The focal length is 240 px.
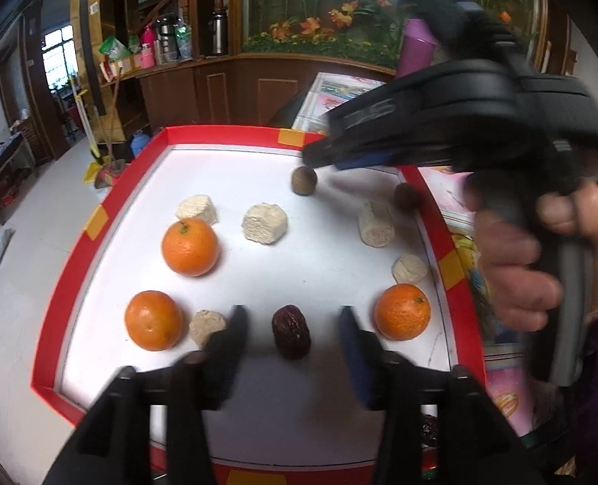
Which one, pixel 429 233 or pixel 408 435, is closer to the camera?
pixel 408 435

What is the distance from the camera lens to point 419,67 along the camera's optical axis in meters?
0.32

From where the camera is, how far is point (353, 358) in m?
0.09

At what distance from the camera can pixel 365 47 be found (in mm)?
968

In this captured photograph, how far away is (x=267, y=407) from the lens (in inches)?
3.96

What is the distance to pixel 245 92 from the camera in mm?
1205

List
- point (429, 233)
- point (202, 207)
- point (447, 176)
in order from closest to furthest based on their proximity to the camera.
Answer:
point (202, 207)
point (429, 233)
point (447, 176)

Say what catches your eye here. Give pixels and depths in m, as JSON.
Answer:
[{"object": "dark red date", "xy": [290, 331], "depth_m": 0.113}, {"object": "red-rimmed white tray", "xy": [99, 219], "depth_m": 0.132}]

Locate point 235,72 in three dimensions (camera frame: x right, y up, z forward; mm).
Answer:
(-362, 989, 1108)

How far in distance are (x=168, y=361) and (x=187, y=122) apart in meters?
1.52

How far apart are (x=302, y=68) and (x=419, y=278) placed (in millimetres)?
1322

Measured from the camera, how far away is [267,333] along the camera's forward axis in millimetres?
125

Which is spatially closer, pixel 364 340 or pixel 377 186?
pixel 364 340

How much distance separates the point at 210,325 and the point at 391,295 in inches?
3.81

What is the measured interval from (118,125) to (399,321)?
2.09 meters

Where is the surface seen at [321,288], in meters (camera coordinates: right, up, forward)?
(0.014, -0.029, 0.147)

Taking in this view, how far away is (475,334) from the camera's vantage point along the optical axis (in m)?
0.11

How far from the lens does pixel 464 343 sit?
11.9 cm
